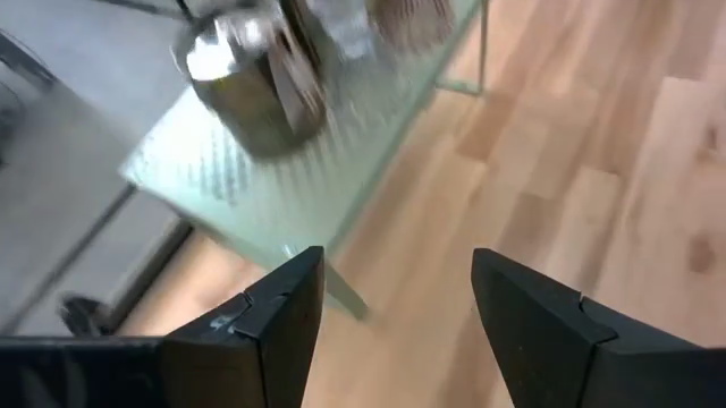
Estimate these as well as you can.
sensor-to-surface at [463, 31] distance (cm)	31.8
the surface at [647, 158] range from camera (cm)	36.3
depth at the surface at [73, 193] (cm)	175.2
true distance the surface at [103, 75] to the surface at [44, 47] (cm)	79.0
